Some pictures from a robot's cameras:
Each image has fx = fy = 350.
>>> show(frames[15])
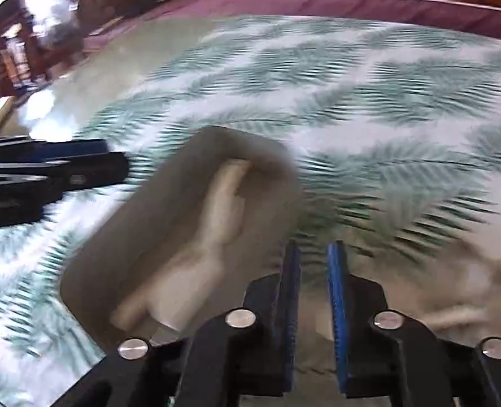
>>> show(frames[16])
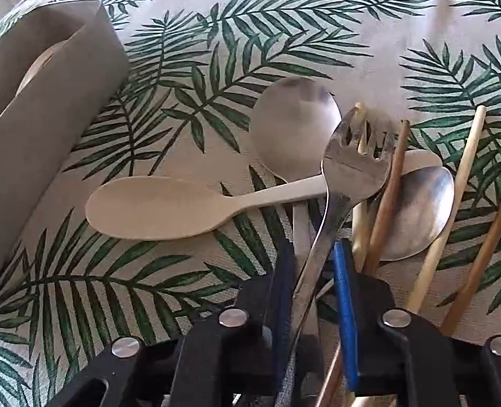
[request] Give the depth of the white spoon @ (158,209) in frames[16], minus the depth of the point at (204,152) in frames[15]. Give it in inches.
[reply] -6.8
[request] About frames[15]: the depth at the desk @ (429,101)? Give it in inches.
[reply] 13.9
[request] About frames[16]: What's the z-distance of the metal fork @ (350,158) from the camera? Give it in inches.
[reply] 5.2
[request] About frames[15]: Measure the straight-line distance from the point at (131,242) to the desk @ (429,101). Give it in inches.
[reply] 13.9
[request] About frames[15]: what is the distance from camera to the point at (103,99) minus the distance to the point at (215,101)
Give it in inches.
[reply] 4.7
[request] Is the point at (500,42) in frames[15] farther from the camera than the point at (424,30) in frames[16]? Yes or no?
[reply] yes
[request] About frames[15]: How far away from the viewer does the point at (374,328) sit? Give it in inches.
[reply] 2.9
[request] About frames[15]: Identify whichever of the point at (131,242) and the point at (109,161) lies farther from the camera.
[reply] point at (131,242)
